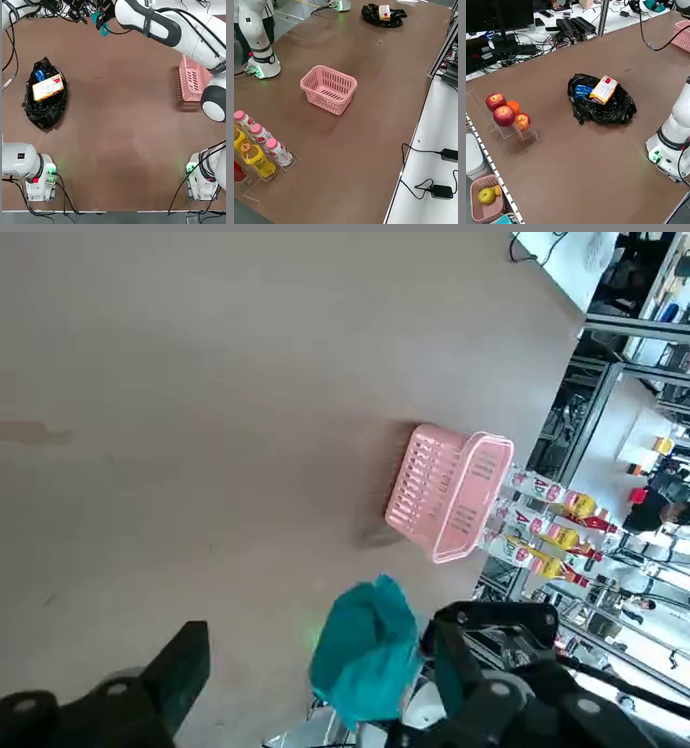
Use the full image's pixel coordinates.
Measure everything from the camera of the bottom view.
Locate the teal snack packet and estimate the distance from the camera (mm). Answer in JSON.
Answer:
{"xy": [365, 651], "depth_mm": 200}

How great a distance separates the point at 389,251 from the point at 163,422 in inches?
16.75

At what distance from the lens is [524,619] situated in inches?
10.66

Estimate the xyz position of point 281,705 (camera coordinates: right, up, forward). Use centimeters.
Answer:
(-14.7, -47.0, 92.8)

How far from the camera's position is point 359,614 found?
0.703 feet

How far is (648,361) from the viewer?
1834 millimetres

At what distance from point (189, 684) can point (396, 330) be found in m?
0.691

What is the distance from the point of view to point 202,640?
0.135 meters

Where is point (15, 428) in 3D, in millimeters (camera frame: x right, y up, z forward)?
(-318, 64, 398)

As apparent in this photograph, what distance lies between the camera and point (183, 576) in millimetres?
605

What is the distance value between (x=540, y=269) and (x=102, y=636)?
1.129 meters

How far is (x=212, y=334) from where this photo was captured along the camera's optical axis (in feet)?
1.623

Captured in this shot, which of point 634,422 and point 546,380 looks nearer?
point 546,380

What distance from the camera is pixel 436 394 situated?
0.874 metres

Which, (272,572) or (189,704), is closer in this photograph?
(189,704)

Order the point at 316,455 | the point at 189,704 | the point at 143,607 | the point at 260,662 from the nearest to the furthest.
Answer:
1. the point at 189,704
2. the point at 143,607
3. the point at 316,455
4. the point at 260,662

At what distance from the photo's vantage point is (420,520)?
848 millimetres

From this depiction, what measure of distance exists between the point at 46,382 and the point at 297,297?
31.4 cm
